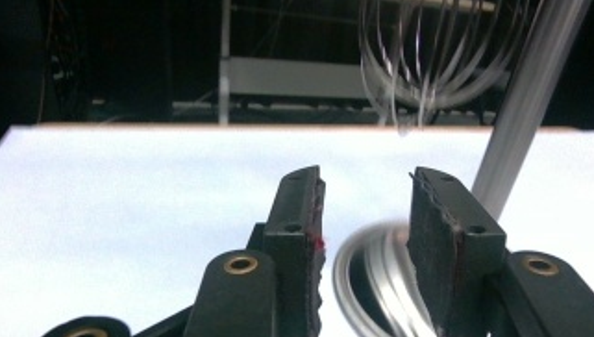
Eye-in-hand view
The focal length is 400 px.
Query: Which is nearer to us in this shot, the point at <86, 224> or the point at <361, 104>?
Result: point at <86, 224>
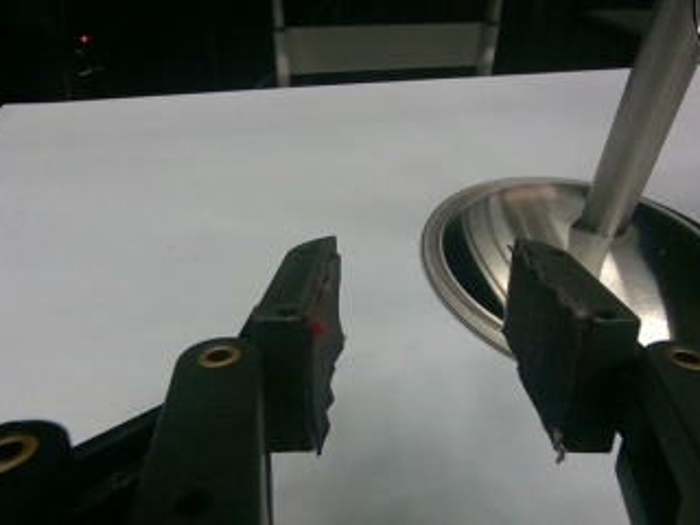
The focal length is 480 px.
Query: Which is nearer to us in this shot, the point at <534, 267> or the point at <278, 132>?
Result: point at <534, 267>
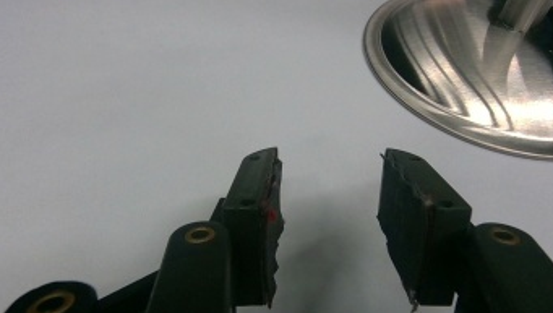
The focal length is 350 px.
Query: Which is nearer to us in this shot, the point at <51, 7> or the point at <80, 193>?
Result: point at <80, 193>
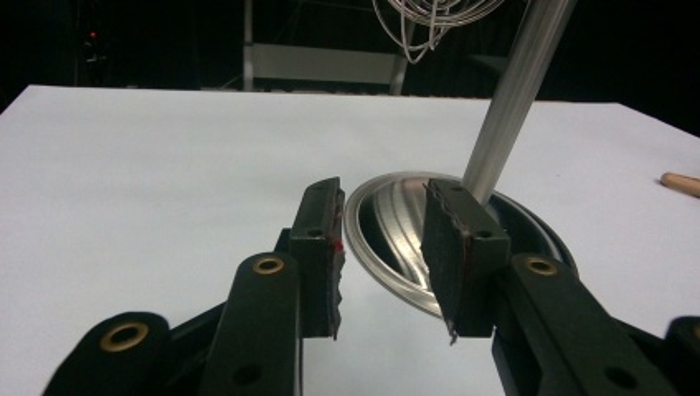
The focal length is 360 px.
Query: Which is nearer to us in this shot, the point at <491, 25> or the point at <641, 251>?
Result: point at <641, 251>
